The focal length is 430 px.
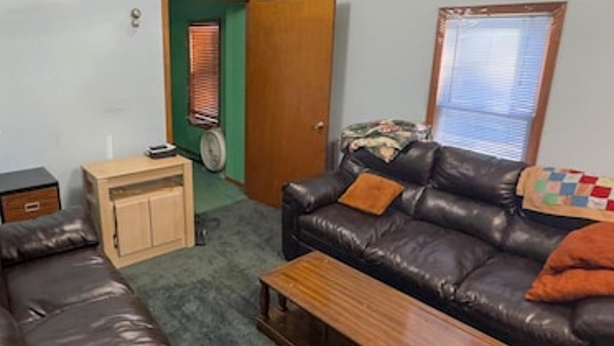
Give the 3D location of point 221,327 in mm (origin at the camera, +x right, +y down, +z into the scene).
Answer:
(-518, 898, 2475)

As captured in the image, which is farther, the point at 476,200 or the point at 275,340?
the point at 476,200

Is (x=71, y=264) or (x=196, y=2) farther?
(x=196, y=2)

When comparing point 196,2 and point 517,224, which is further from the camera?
point 196,2

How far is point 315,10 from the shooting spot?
3.72 metres

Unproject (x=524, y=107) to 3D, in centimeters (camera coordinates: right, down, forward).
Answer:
(152, -47, 330)

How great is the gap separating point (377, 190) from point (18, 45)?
2819 millimetres

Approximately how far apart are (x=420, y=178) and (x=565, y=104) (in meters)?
1.04

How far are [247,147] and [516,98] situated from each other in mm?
2451

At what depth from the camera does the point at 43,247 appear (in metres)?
2.19

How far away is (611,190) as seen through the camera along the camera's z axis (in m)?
2.60

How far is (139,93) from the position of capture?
352 cm

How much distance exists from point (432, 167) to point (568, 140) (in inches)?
34.7

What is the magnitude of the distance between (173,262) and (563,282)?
7.91 ft

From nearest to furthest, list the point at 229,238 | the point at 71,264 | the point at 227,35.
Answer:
the point at 71,264 → the point at 229,238 → the point at 227,35

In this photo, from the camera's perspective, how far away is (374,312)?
82.5 inches

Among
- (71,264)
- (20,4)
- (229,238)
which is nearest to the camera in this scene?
(71,264)

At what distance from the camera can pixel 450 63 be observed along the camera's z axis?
3.55 meters

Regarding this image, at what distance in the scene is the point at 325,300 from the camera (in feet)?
7.07

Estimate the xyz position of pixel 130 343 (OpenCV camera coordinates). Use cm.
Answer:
(-72, 68, 165)

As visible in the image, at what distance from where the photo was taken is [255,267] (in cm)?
315

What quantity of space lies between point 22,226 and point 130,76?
1663 millimetres

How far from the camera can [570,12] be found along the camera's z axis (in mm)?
2978
